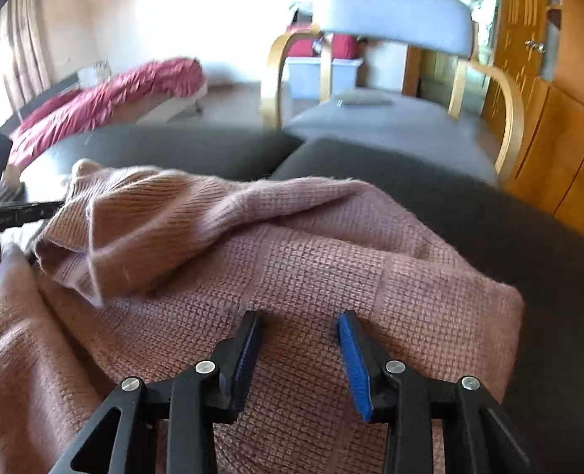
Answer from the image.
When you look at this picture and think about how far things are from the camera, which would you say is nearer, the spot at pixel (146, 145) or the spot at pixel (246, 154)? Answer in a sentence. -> The nearer one is the spot at pixel (246, 154).
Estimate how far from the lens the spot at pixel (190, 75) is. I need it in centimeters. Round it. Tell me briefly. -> 158 cm, roughly.
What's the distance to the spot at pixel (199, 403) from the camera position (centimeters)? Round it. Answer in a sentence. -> The depth is 6 cm.
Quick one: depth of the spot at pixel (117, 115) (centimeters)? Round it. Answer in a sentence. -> It's 108 cm away.
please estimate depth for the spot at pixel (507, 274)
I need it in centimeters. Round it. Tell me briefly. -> 15 cm, roughly.
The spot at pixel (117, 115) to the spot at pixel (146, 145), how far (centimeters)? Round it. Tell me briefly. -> Roughly 120 cm in a straight line.
